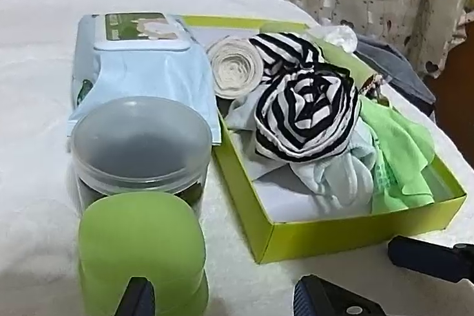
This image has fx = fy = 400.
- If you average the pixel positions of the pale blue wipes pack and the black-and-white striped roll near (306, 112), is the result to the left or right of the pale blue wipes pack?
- right
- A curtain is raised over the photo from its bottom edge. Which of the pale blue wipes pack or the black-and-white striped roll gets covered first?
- the black-and-white striped roll
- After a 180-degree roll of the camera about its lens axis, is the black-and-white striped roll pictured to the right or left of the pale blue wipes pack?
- left
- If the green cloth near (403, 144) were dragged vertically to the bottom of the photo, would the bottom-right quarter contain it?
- yes
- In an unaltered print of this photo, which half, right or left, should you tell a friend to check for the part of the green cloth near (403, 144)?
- right
